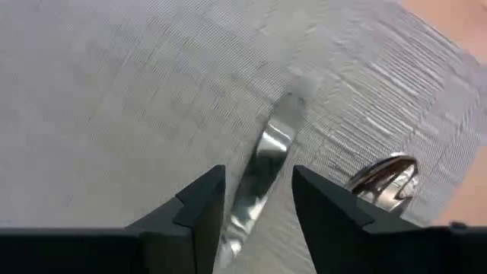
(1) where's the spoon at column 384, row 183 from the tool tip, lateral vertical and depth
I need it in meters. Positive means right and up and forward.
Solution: 0.06, -0.01, 0.02
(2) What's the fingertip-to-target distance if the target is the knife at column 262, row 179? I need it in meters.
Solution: 0.04
